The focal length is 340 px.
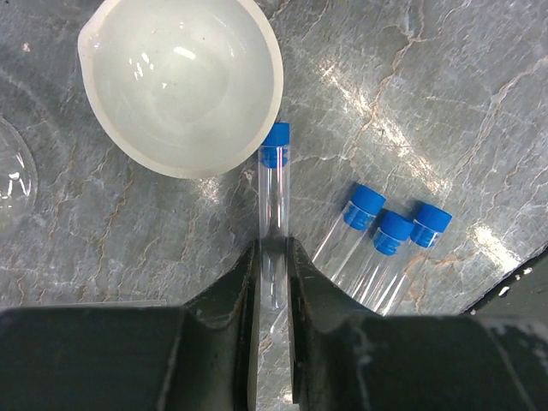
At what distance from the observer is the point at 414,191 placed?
0.483 feet

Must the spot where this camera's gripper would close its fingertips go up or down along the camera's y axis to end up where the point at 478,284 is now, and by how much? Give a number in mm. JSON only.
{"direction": "down", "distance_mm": 19}

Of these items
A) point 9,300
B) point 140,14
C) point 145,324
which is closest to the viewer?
point 145,324

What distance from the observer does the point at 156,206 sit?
145 mm

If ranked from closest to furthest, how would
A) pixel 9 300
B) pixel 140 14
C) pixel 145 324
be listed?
1. pixel 145 324
2. pixel 140 14
3. pixel 9 300

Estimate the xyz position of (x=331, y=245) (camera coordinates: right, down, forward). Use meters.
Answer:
(0.024, 0.017, 0.153)

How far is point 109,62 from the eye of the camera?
0.110 m

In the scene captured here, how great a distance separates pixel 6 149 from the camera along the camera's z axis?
13.5 cm

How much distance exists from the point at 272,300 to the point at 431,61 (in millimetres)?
122

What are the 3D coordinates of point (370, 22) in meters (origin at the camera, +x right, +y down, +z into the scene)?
(0.035, -0.071, 0.127)

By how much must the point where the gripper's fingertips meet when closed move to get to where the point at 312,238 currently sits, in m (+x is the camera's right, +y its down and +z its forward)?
(0.017, -0.004, 0.002)

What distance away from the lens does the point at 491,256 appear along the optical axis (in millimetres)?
158

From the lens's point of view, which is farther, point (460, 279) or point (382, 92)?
point (460, 279)

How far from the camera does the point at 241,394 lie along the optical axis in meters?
0.070

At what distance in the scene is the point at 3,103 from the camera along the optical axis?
5.13 inches

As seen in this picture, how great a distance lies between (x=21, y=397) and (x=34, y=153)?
13.8 centimetres

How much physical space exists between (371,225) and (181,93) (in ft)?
0.313

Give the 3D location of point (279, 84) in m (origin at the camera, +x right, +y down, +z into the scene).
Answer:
(0.000, -0.040, 0.110)

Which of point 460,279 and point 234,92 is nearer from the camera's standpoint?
point 234,92

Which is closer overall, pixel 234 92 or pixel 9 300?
pixel 234 92

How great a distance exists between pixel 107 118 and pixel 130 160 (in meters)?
0.028

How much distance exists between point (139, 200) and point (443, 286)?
0.147 meters

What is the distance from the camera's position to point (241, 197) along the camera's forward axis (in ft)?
0.475

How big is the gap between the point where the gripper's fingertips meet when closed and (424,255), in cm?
7.0

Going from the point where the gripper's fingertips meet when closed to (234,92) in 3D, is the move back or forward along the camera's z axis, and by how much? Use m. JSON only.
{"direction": "back", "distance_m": 0.032}

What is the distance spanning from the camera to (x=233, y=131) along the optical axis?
11.9cm

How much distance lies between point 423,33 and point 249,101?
0.244 ft
